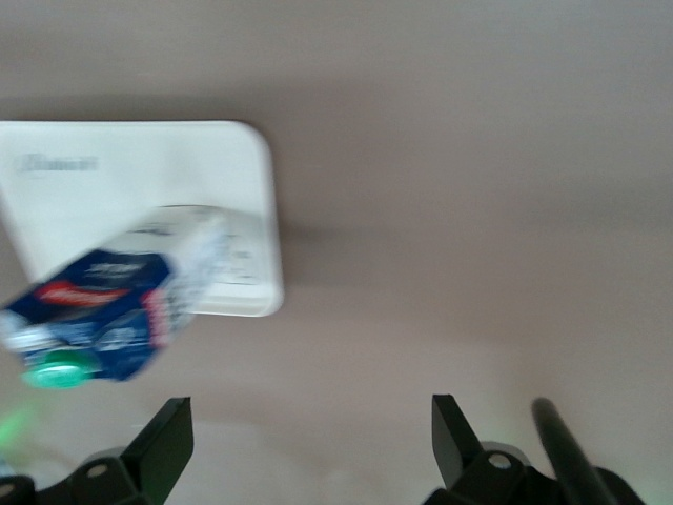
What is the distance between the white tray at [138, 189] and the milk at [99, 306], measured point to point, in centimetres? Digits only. 19.8
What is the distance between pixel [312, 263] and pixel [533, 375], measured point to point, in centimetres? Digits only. 29.0
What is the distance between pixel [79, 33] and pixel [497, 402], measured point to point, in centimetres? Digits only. 59.6
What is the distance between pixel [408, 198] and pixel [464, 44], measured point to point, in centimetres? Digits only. 13.9
